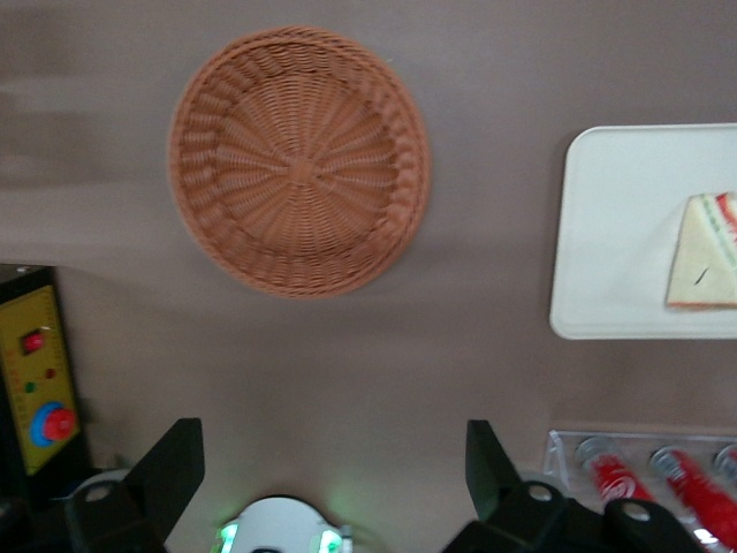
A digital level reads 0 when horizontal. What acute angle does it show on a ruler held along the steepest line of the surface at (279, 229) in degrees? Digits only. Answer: 1
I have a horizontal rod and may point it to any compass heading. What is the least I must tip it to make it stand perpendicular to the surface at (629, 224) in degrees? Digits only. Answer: 90
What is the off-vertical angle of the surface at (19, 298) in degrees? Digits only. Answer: 3
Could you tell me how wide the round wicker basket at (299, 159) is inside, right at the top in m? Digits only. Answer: 0.275
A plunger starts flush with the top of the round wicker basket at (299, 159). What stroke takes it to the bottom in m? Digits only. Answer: 0.047
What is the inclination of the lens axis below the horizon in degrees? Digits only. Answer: 73
